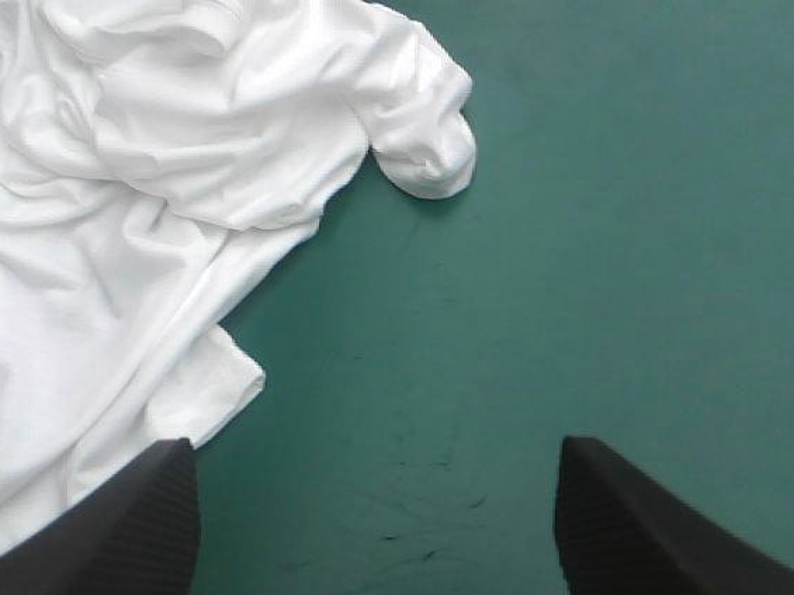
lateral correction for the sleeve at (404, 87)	Right.
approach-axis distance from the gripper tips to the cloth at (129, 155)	27 cm.
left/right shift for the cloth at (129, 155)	Left by 13 cm.
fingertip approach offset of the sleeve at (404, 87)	31 cm.
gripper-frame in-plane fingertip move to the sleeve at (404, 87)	Right by 2 cm, then up by 5 cm.
